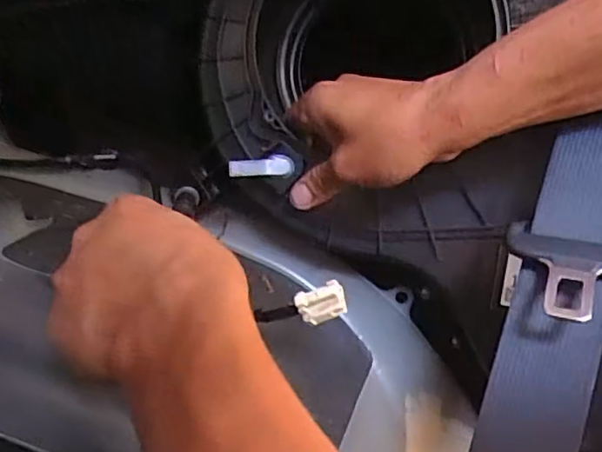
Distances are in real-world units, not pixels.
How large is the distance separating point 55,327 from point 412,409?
0.293 meters

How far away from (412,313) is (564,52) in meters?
0.218

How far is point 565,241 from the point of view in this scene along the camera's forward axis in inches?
12.59

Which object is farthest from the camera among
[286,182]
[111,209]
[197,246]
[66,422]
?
[286,182]

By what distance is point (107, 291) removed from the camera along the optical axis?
0.236m

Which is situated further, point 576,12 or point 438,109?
point 438,109

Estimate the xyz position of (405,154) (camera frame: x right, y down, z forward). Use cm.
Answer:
(6.1, -4.2, 34.6)

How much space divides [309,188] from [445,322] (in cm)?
14.8

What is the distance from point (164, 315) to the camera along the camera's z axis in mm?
194

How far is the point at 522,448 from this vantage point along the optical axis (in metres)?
0.300

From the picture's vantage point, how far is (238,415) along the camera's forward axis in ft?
0.488

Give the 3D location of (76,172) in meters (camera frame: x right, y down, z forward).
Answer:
(-0.175, -0.042, 0.467)

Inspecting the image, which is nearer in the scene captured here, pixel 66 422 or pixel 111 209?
pixel 111 209

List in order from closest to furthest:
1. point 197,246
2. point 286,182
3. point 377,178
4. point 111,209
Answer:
point 197,246
point 111,209
point 377,178
point 286,182

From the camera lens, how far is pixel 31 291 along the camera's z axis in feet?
1.099

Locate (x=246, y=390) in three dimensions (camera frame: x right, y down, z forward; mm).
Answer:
(-14, 44, 158)

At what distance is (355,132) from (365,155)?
1.5 centimetres

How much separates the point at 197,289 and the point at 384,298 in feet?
0.863

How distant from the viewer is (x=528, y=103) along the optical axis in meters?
0.321

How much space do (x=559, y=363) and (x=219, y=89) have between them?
0.279m

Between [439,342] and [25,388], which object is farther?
[439,342]

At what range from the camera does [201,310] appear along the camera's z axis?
7.38 inches

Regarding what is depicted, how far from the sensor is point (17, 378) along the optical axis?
0.313 m
